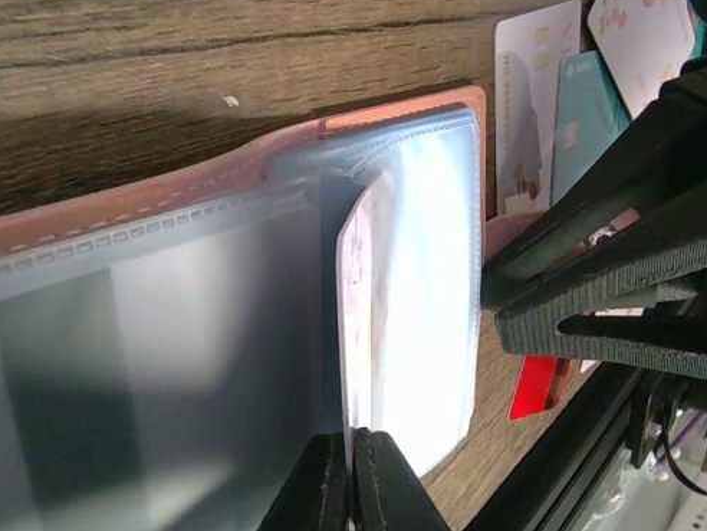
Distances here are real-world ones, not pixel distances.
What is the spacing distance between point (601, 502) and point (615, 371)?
0.273 feet

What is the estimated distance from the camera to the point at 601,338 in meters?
0.150

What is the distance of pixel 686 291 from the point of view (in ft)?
0.519

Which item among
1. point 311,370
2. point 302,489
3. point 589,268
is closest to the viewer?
point 302,489

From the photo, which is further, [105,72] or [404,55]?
[404,55]

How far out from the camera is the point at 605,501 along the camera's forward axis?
354mm

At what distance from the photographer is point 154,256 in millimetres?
82

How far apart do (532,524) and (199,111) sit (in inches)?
10.17

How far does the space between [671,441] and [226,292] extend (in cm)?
52.4

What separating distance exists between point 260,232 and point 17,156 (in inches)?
1.49

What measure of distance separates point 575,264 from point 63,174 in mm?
117

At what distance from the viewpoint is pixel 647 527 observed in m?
0.524

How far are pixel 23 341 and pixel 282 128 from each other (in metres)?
0.055

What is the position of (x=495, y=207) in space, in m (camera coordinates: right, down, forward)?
(0.042, -0.017, 0.169)

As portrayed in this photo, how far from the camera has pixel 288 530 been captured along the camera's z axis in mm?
61

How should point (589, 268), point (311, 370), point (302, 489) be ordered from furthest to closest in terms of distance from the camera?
point (589, 268) → point (311, 370) → point (302, 489)

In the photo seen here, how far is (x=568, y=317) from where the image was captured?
0.154m

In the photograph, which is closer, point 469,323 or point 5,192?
point 5,192

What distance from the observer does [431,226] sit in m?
0.133

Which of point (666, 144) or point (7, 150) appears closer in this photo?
point (7, 150)

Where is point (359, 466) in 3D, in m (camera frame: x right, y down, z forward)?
(0.001, 0.028, 0.078)

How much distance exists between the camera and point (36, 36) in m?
0.070

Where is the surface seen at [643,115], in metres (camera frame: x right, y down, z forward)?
(0.084, -0.044, 0.163)
